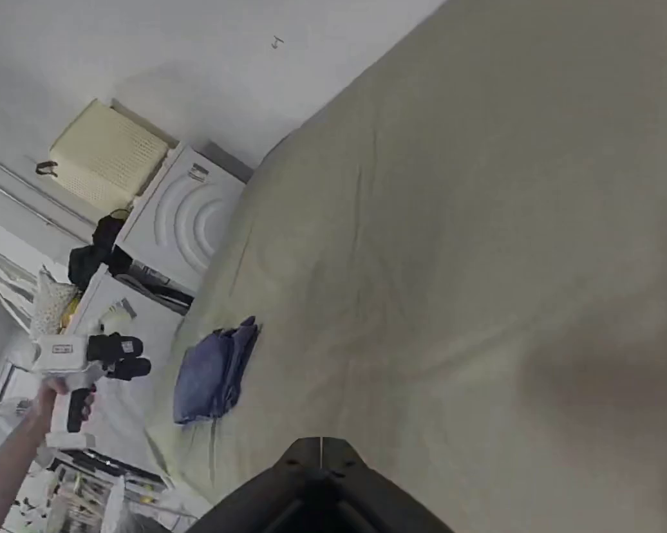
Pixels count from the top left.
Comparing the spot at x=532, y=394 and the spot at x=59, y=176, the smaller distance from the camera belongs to the spot at x=532, y=394.
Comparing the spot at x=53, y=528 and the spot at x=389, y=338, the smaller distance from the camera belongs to the spot at x=389, y=338.
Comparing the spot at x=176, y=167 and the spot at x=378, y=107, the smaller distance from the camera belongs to the spot at x=378, y=107.
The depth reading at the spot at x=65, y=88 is 1.39 m.
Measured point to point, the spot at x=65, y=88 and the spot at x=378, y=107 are 1.72 m apart.
